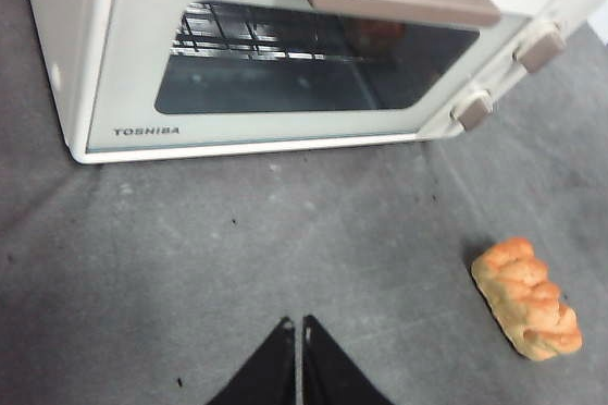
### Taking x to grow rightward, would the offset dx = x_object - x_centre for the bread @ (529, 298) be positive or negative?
positive

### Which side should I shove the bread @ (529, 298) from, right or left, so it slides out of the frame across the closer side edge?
left

